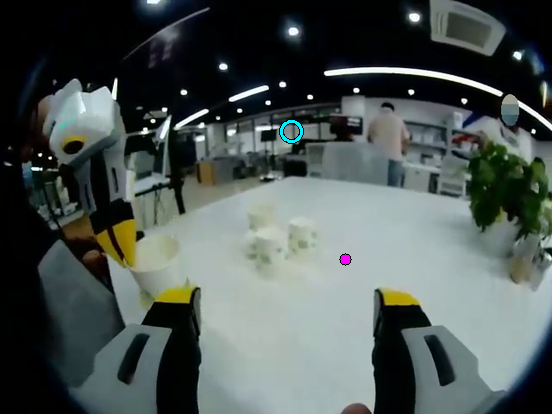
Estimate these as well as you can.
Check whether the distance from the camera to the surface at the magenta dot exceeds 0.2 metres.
yes

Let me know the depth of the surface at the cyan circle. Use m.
5.28

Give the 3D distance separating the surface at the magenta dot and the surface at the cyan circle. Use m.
5.53

